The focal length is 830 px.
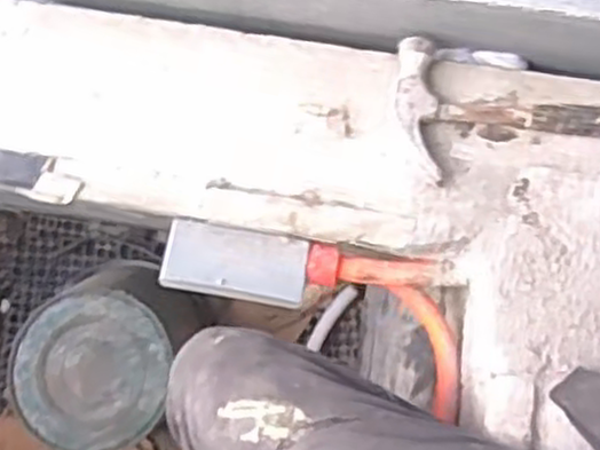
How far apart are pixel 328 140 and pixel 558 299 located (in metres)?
0.204

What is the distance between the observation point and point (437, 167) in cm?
60.7

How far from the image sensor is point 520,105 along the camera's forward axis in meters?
0.629

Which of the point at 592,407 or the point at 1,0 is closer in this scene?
the point at 592,407

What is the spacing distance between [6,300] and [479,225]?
53.35 inches

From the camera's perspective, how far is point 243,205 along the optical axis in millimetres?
621

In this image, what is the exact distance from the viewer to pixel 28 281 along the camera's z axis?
5.711 ft

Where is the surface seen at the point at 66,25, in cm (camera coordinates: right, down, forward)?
(-18.3, -15.6, 63.4)

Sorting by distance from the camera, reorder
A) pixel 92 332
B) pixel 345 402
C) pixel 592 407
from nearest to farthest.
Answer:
pixel 592 407
pixel 345 402
pixel 92 332

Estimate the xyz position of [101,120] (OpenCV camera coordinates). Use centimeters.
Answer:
(-15.2, -8.0, 62.6)

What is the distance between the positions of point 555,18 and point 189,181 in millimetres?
286

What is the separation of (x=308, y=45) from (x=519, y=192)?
0.639 ft

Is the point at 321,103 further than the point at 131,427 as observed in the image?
No

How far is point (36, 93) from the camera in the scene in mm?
624

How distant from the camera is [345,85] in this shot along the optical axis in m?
0.624

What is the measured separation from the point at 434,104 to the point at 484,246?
0.366 feet

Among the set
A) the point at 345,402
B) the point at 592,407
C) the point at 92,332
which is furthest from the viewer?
the point at 92,332

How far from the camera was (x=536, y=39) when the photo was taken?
59.3 cm

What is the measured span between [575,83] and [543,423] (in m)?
0.249

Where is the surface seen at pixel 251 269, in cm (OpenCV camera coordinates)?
(-3.9, 3.4, 68.4)

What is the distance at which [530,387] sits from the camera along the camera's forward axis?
60.6 cm

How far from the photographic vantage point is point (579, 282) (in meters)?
0.619

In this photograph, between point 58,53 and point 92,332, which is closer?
point 58,53
